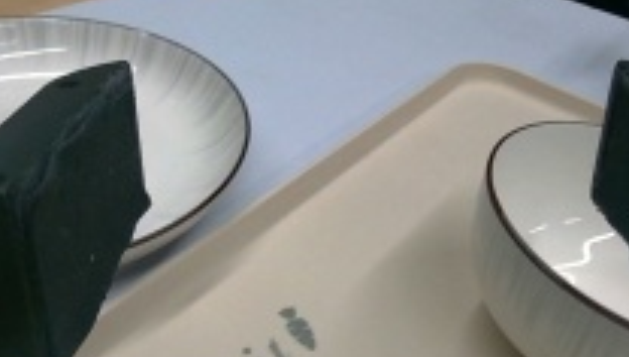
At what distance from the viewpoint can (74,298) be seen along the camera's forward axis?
84mm

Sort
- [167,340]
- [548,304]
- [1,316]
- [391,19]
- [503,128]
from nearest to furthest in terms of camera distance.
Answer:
[1,316]
[548,304]
[167,340]
[503,128]
[391,19]

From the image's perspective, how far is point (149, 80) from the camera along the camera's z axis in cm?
33.5

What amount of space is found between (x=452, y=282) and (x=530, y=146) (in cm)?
6.4

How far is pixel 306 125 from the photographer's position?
0.35m

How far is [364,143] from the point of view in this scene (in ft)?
1.09

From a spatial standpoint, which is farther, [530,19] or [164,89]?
[530,19]

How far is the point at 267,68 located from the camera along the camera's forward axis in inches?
15.74

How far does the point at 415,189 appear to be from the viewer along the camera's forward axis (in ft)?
1.05

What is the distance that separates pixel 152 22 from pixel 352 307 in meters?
0.25

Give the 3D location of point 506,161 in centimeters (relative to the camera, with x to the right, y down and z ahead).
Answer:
(7.3, -0.7, 24.7)

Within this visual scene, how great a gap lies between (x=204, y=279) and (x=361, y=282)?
0.06 m

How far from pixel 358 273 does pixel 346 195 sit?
51 mm

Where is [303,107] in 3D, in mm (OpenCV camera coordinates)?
(-6, -40, 370)

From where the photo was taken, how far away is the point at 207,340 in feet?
0.76

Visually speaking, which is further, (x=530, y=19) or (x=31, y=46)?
(x=530, y=19)

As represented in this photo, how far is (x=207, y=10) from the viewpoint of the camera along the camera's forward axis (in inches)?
17.82
